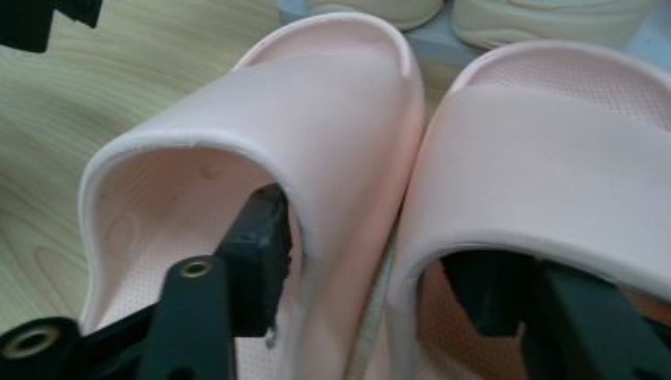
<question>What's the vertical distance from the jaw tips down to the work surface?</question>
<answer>roughly 3.9 centimeters</answer>
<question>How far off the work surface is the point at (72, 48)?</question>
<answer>roughly 0.0 centimeters</answer>
